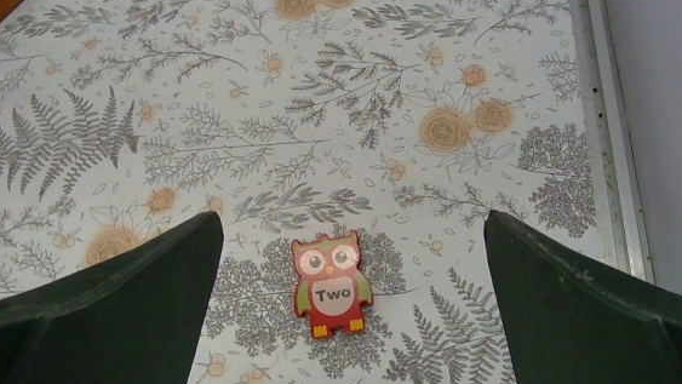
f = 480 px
How far forward must the end effector still travel before its fingertips draw level with the small red owl block? I need it in millimetres. Answer in JSON.
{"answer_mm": 61}
How far must I translate sideways so my jaws align with the small red owl block? I need it in millimetres. Answer in JSON. Positive means right.
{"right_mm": -15}
